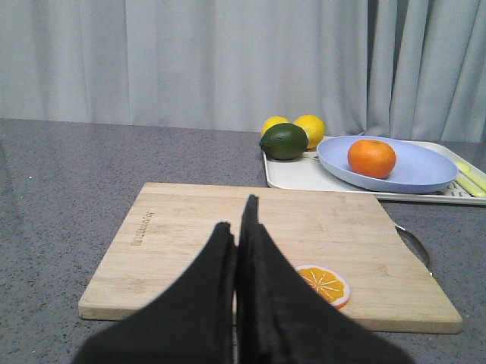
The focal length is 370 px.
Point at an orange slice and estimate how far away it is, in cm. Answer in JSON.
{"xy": [329, 284], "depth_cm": 35.0}
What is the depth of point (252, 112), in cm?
83.9
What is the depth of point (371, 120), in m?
0.846
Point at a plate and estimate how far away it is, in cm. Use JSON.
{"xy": [422, 171], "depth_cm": 65.8}
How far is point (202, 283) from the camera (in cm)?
8.1
